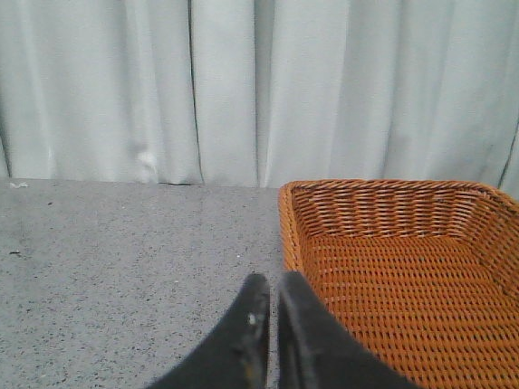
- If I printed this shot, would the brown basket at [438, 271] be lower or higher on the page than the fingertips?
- The brown basket at [438, 271] is higher in the shot.
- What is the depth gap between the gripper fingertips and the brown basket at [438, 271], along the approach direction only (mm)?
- It's 278 mm.
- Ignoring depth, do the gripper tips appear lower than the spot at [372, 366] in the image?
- No.
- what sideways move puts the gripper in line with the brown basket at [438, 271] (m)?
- 0.163 m right, more or less.
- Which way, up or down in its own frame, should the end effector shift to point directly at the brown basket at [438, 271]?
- It's down in the gripper's frame.
